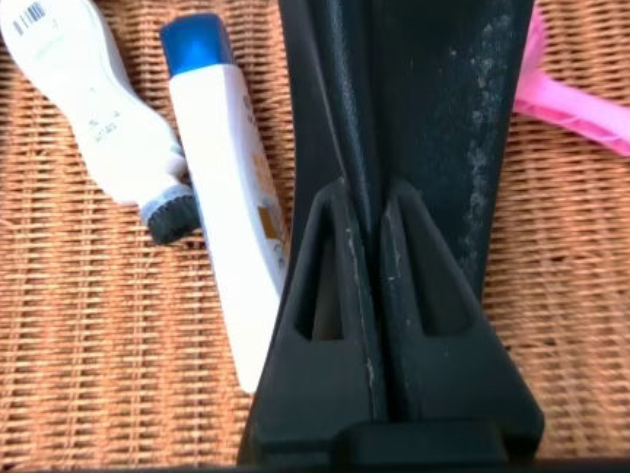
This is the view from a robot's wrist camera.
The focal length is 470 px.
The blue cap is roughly 2.9 cm across.
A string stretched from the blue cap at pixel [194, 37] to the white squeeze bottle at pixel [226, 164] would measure 6.0 cm.
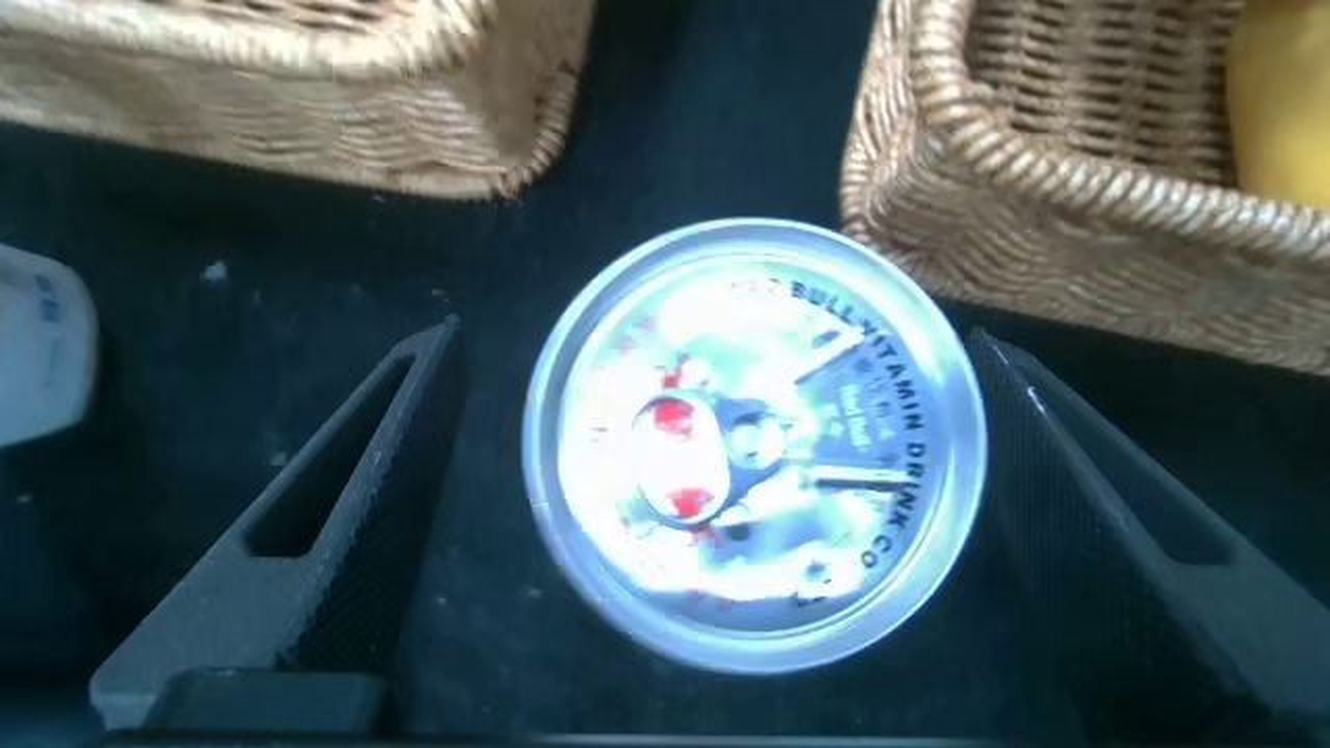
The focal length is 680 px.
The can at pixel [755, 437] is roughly 6.0 cm across.
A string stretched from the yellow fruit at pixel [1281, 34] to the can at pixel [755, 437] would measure 15.1 cm.
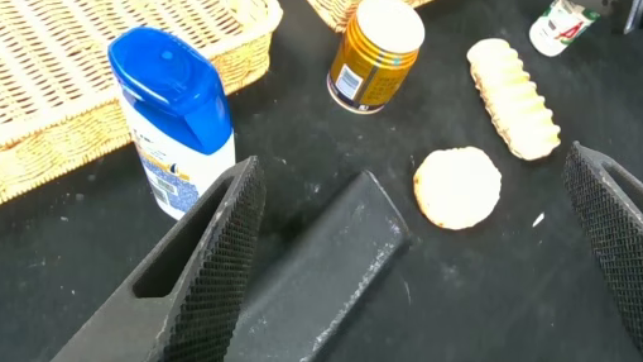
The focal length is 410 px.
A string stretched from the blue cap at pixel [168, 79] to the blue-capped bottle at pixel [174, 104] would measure 1.1 cm.
